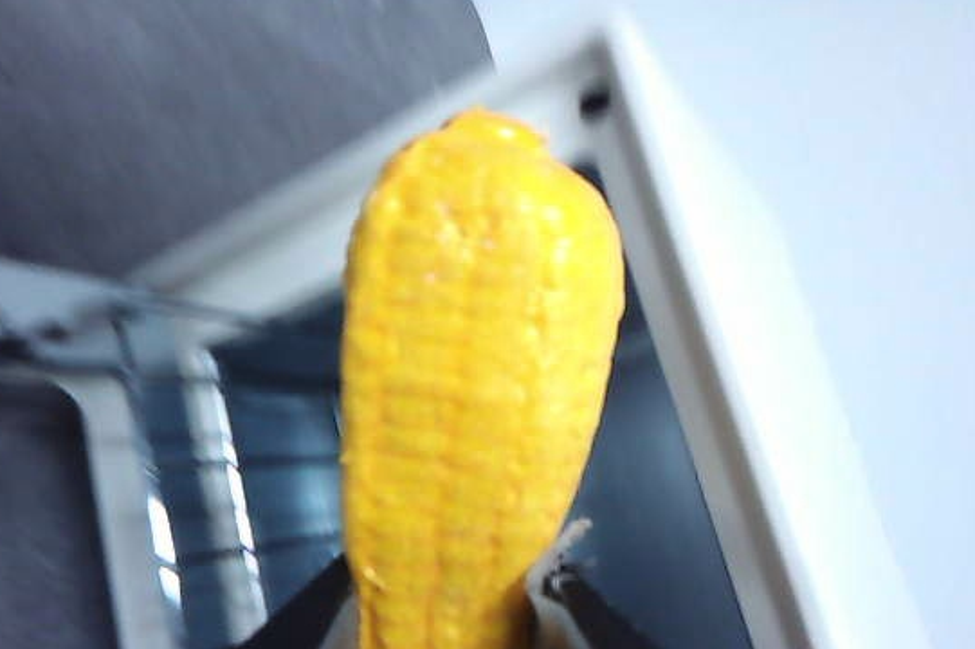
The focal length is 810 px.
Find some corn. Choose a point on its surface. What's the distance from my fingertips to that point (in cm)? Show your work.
Where the fingertips would meet: pixel (447, 576), depth ≈ 13.4 cm
Corn: pixel (483, 258), depth ≈ 10.1 cm
Forward = object depth - fingertip depth = 10.1 - 13.4 = -3.3 cm
Right of the fingertips ≈ 0.5 cm
Down from the fingertips ≈ -4.6 cm
Distance = sqrt(forward^2 + right^2 + down^2) = sqrt((-3.3)^2 + 0.5^2 + (-4.6)^2) = 5.7 cm
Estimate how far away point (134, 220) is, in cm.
32.1
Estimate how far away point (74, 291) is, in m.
0.26
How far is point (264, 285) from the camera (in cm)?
24.8
